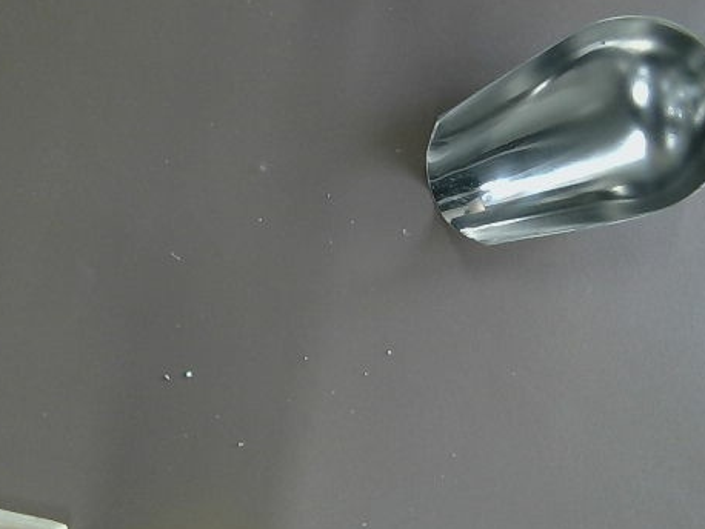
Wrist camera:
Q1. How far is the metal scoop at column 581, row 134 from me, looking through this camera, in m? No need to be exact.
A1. 0.34

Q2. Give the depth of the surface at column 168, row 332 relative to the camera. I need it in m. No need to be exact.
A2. 0.37

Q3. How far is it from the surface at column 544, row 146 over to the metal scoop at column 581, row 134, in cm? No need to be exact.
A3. 2

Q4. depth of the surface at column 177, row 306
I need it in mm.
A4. 373

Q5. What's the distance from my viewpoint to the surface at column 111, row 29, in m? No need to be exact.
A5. 0.38

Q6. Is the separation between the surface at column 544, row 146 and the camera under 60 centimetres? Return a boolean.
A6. True

